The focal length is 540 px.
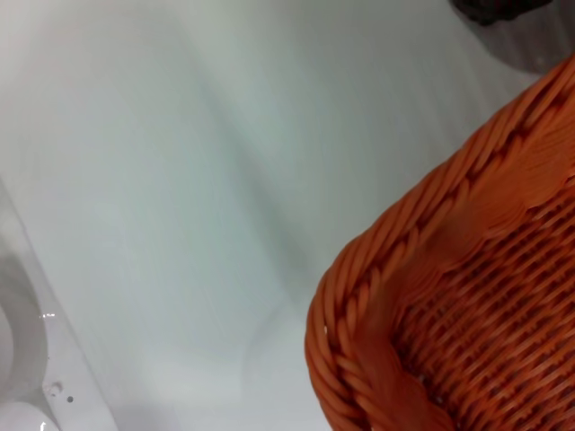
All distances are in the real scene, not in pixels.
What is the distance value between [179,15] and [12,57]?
0.080 meters

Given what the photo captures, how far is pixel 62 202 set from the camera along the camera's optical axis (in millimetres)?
251

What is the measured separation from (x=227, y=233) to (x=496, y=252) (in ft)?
0.400

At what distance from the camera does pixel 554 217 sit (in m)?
0.247

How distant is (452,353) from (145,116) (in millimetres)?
176

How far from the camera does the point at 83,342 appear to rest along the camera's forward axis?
246 mm

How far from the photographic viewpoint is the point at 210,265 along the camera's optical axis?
250 millimetres

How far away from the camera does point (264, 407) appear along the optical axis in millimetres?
245

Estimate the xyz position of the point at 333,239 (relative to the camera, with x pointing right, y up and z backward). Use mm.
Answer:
(19, -10, -252)

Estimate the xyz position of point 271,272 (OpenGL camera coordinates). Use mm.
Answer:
(-10, -26, -250)

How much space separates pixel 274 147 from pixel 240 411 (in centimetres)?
12.1

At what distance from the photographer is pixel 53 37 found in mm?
258

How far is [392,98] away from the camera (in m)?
0.258

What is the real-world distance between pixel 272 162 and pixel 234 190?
0.022 m

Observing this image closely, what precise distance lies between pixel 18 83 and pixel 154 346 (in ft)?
0.452

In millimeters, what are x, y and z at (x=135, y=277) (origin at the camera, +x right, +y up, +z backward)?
(-72, -27, -249)

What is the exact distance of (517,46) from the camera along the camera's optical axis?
261mm

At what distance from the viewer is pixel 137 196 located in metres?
0.252
